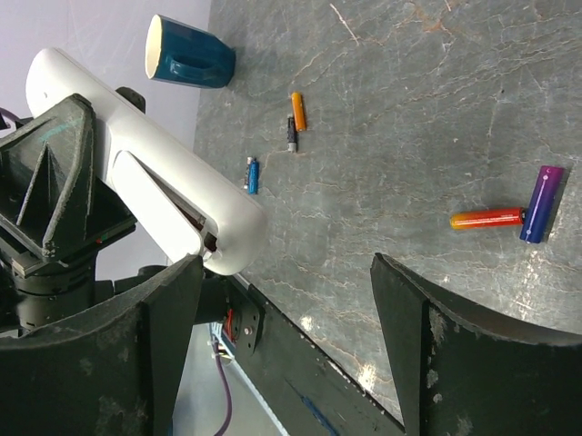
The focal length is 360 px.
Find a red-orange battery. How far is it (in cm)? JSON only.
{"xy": [500, 217], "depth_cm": 20.9}
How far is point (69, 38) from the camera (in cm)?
56.6
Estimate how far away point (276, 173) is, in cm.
42.7
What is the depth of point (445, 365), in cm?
8.2
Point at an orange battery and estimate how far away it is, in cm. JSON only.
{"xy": [296, 97], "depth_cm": 38.4}
